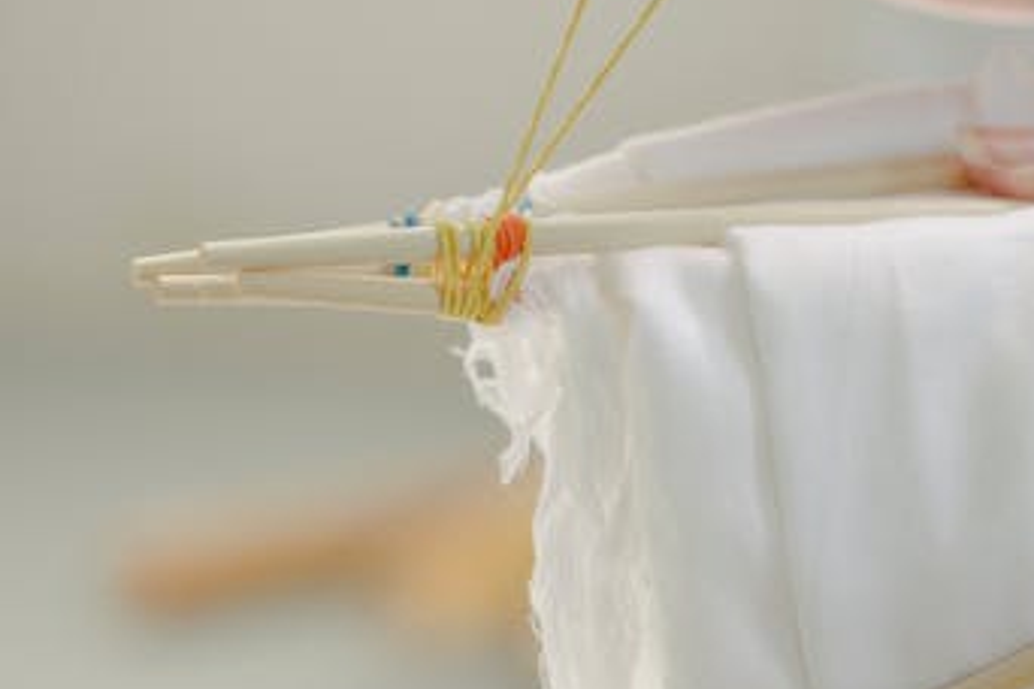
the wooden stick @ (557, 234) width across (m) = 0.006
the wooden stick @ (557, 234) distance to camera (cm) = 54.2
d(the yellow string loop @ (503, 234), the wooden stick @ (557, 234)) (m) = 0.011
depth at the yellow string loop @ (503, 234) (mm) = 536
